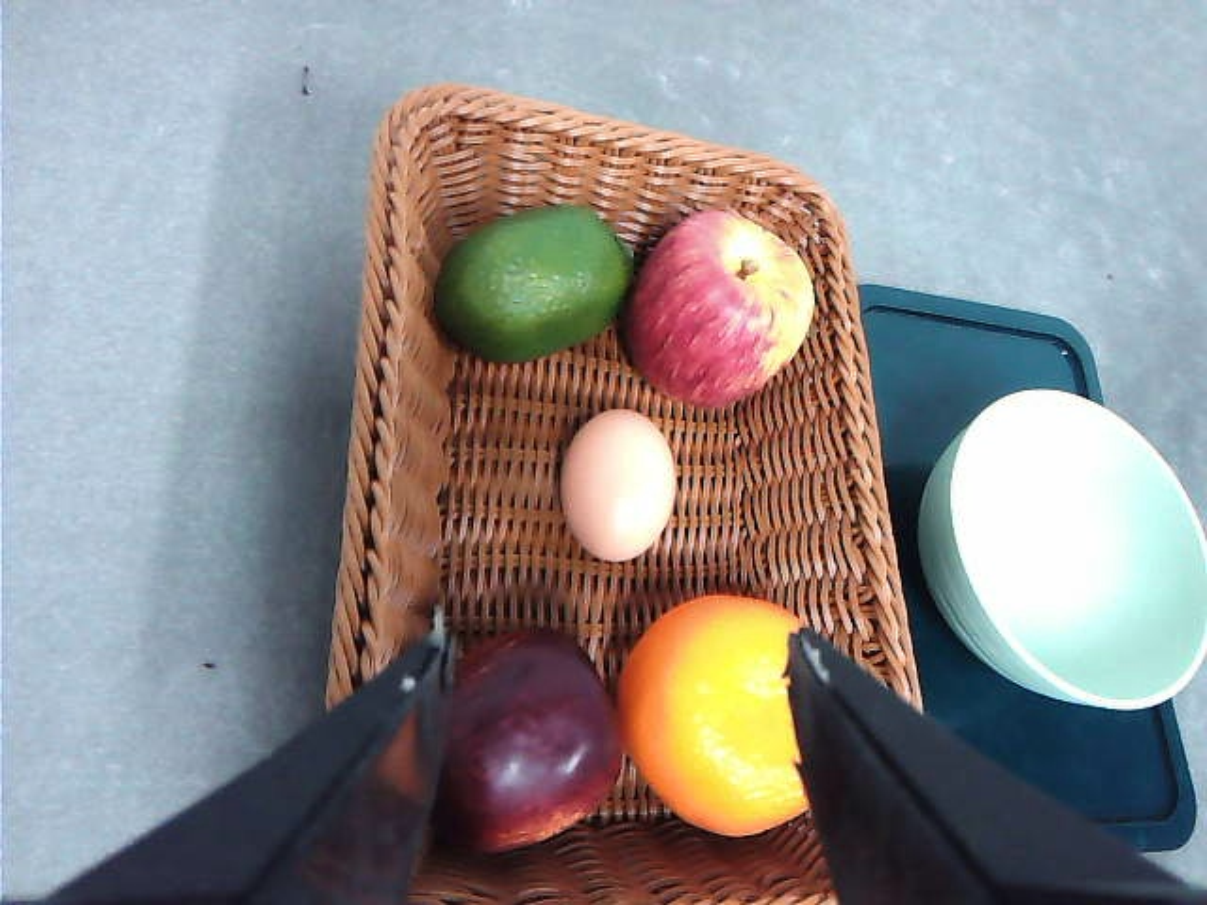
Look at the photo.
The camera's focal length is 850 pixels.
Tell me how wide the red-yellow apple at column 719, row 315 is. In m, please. 0.066 metres wide.
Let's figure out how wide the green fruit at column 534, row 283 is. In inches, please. Something like 2.0 inches.
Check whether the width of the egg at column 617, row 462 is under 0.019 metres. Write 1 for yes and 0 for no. 0
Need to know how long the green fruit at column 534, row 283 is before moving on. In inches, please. Looks like 3.1 inches.
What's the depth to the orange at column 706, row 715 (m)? About 0.273 metres from the camera.
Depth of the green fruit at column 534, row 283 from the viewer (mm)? Close to 311 millimetres.
